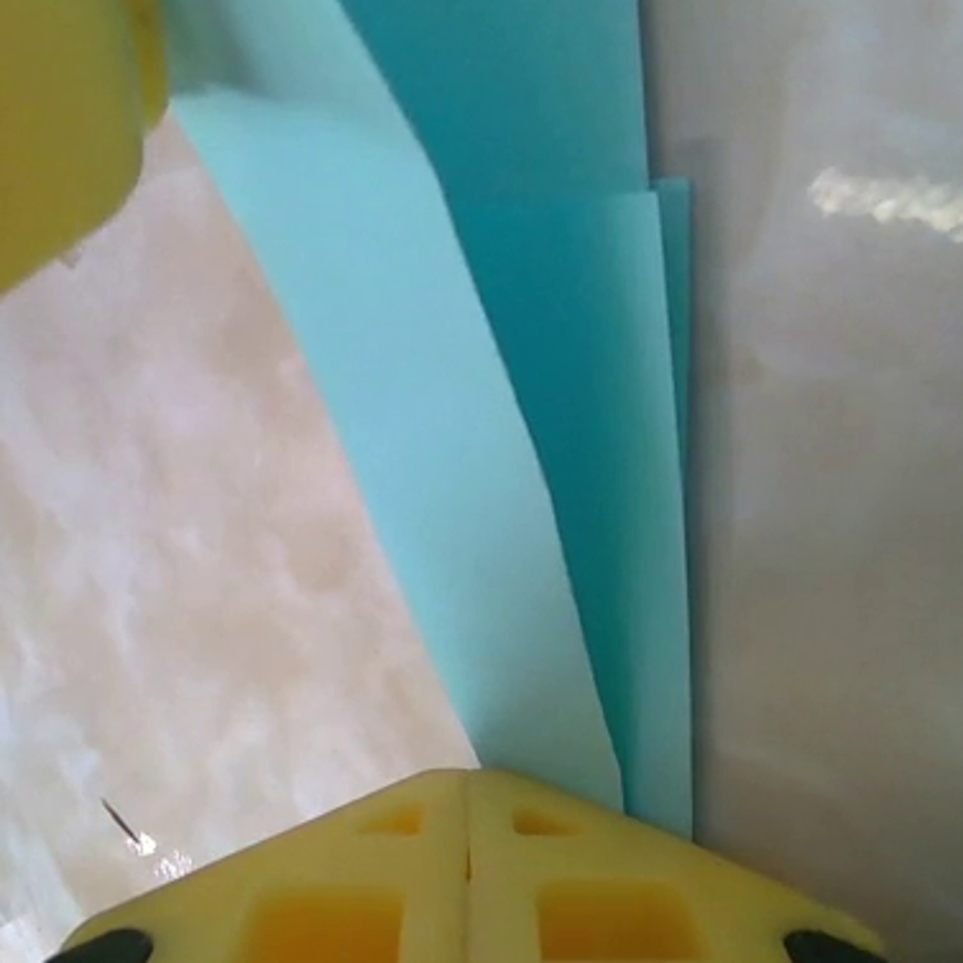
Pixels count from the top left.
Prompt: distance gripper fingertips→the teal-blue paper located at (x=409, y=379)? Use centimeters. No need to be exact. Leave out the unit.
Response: 4

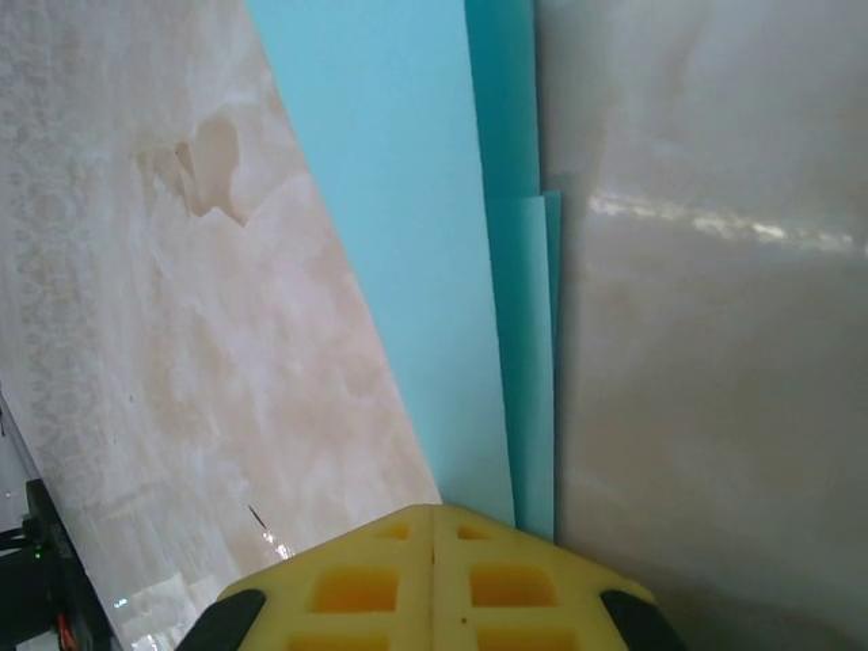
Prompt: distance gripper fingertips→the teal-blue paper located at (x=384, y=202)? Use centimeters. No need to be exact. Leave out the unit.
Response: 6

